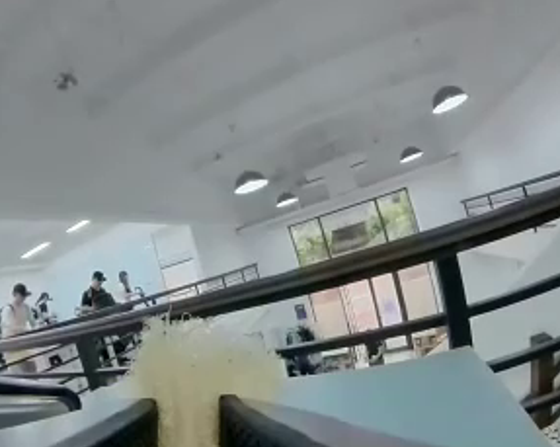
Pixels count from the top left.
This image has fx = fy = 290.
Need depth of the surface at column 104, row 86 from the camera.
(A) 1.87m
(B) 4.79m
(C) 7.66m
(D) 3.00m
(D)
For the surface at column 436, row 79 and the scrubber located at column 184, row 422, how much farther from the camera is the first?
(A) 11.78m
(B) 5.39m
(B)
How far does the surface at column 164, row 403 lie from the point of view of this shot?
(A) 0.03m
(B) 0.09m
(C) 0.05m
(B)
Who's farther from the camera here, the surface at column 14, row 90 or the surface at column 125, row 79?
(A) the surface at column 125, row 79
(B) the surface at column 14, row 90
(A)
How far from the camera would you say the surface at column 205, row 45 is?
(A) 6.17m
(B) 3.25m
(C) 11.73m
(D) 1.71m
(B)
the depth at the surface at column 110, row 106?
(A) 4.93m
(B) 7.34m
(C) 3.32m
(C)
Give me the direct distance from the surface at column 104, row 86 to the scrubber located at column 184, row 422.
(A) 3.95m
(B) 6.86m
(A)
